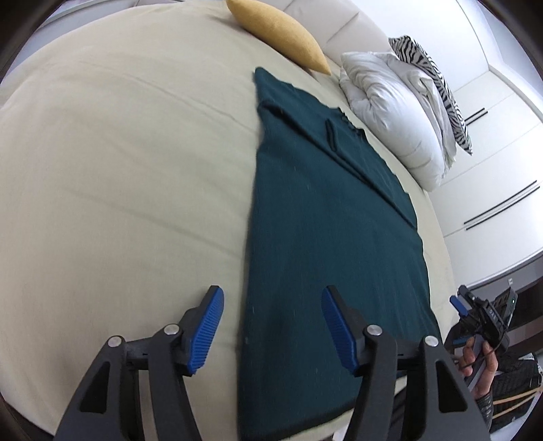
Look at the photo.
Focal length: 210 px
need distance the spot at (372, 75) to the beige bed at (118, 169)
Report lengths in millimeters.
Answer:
847 mm
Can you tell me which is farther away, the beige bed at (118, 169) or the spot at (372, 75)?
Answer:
the spot at (372, 75)
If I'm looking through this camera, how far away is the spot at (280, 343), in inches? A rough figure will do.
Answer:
5 in
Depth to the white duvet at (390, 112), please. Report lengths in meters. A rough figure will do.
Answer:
0.51 m
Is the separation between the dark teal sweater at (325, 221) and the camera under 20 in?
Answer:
yes
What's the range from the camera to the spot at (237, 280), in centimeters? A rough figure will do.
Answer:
14 cm
